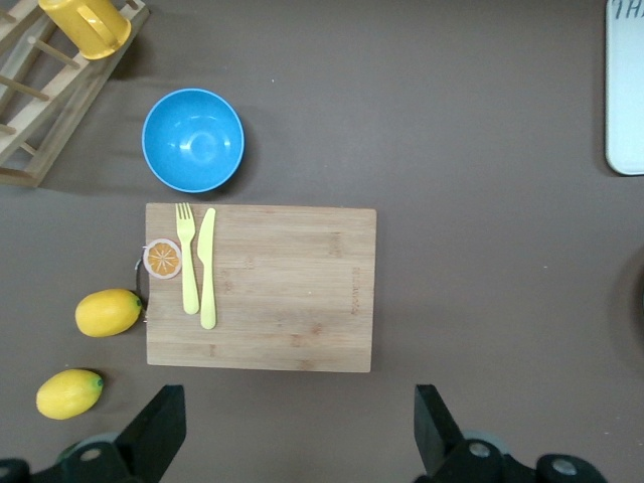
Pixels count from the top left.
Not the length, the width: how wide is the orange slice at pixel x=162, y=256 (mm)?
56 millimetres
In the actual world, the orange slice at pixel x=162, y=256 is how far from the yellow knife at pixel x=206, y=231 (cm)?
7 centimetres
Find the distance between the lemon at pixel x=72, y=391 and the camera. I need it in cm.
54 centimetres
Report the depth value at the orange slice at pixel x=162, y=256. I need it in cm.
56 centimetres
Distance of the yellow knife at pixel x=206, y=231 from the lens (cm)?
55 centimetres
